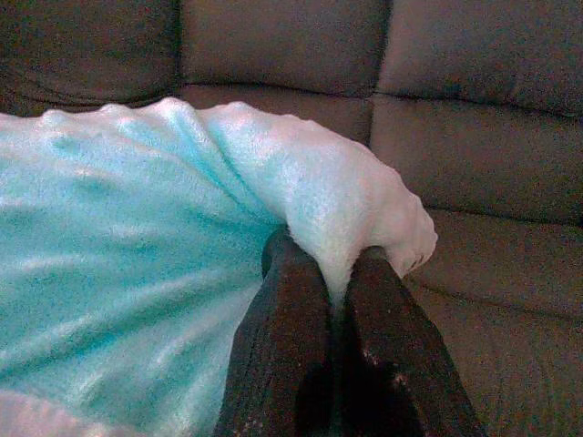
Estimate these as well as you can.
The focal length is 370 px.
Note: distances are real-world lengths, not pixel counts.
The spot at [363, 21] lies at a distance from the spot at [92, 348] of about 86 centimeters.
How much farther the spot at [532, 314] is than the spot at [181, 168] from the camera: 45 centimeters.
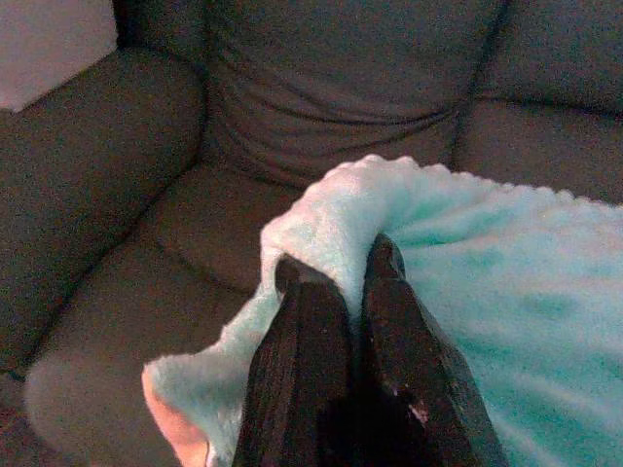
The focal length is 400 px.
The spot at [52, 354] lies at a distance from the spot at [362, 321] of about 47 centimeters.
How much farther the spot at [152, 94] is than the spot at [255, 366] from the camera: 59 centimeters.
